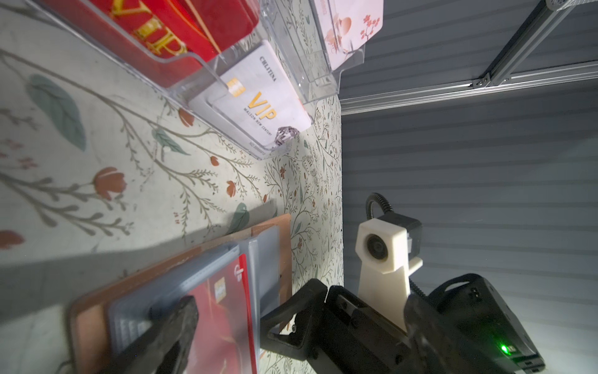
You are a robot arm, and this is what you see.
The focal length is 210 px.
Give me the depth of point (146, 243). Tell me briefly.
99 mm.
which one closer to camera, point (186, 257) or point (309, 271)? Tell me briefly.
It's point (186, 257).
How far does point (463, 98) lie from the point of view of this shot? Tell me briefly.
That's 663 mm.
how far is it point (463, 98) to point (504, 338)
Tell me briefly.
Just about 722 mm.
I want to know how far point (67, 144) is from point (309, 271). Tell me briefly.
Straight line: 316 mm.
